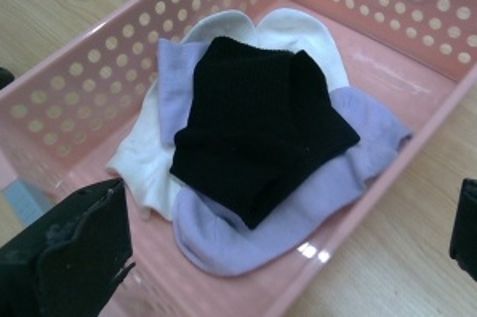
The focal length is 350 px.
Suppose a robot drags the pink basket at [420, 40] a little to the right. Relative to the image, is that toward the centre or away from the centre? Away from the centre.
Should a person facing the camera turn left to look at the pink basket at [420, 40]? Yes.
